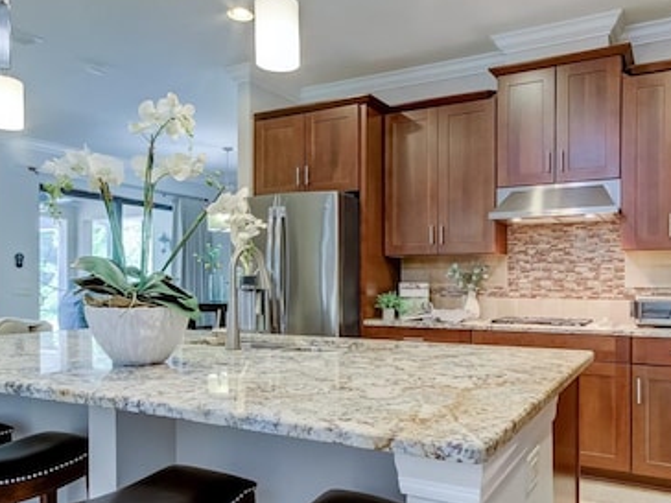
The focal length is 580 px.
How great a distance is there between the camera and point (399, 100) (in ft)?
14.5

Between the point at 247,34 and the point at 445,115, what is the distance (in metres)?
1.36

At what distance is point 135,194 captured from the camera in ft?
25.7

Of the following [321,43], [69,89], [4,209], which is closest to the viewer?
[321,43]

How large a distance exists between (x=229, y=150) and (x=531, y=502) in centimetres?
616

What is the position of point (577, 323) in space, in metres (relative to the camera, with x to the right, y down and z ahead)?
(1.46, 0.43, 3.37)

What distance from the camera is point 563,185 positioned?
338 cm

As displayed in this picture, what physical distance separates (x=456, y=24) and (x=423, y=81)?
815mm

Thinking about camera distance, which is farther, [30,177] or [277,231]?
[30,177]

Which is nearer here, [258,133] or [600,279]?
[600,279]

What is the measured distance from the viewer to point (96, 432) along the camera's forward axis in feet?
5.18

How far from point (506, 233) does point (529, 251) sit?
20cm

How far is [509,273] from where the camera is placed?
12.9ft

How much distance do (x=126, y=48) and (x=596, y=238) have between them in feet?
10.9

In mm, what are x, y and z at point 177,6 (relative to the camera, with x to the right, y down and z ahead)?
(-867, -1363, 3383)

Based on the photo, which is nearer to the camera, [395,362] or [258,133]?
[395,362]

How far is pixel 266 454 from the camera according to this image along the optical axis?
1.67 meters

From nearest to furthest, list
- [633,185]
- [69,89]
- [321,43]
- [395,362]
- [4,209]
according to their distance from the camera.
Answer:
[395,362] < [633,185] < [321,43] < [69,89] < [4,209]

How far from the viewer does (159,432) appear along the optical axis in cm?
170

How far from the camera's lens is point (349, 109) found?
13.2 ft

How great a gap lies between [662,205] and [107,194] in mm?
2861

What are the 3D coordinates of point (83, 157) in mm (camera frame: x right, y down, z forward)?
(-725, -270, 1759)

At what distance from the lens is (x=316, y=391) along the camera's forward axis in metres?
1.25
